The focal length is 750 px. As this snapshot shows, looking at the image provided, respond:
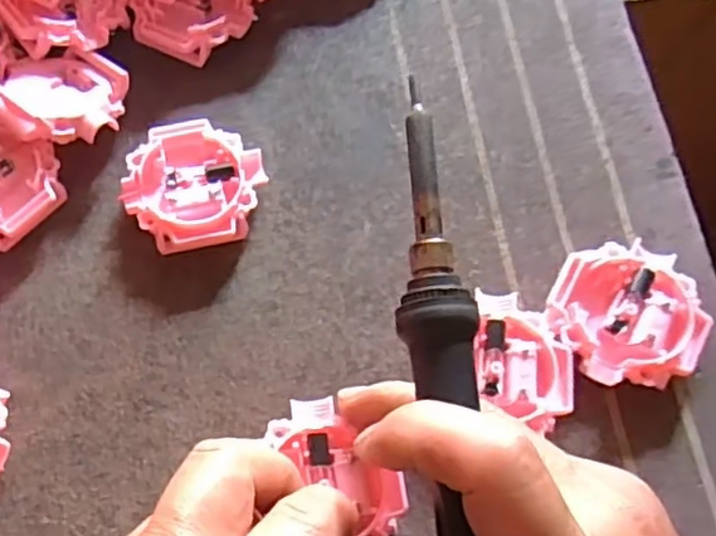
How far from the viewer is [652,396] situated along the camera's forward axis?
0.295 meters

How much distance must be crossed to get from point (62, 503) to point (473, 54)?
0.254 metres

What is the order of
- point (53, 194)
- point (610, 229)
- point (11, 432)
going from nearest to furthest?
1. point (11, 432)
2. point (53, 194)
3. point (610, 229)

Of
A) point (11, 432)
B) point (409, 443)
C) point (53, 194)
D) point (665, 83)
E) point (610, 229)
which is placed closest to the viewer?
point (409, 443)

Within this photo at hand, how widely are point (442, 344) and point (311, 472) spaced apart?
0.070 m

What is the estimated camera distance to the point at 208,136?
297 mm

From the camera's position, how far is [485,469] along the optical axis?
186 mm

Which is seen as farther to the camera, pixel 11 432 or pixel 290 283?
pixel 290 283

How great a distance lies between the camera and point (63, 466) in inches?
9.80

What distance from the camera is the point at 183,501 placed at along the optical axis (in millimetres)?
195

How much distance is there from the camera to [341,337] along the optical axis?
0.940ft

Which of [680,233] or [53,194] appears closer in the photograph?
[53,194]

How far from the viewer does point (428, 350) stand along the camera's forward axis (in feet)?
0.720

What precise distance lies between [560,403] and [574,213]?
8.4 centimetres

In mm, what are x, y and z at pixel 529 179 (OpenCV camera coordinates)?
(66, -35, 327)

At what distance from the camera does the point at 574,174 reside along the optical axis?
1.083 feet

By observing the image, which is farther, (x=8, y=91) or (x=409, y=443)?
(x=8, y=91)

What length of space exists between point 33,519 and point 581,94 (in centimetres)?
28.0

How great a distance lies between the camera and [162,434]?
0.853 ft

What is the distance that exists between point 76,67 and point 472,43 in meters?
0.174

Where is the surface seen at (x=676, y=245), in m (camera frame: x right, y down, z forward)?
(0.120, -0.007, 0.323)

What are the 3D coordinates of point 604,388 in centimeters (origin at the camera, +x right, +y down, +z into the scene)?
(8.5, 4.4, 29.0)

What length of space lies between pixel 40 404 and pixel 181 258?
0.256 ft
